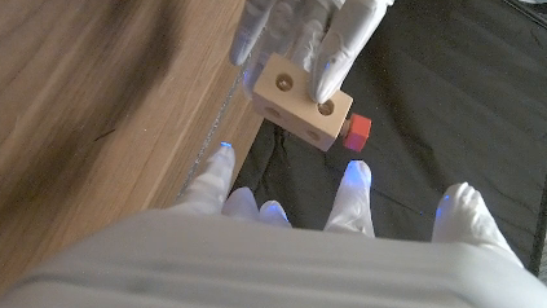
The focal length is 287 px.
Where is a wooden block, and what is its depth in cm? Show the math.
Pixel: (302, 102)
Edges: (257, 77), (340, 126)
Size in pixels = √((340 − 257)² + (126 − 77)²) = 96 px
Physical size ≈ 6.5 cm
Distance from the camera = focal length × physical size / size in pixels = 287 × 6.5 / 96 = 19.4 cm
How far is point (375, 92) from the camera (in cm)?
80.9
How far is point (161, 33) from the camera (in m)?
0.25
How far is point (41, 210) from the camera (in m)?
0.20
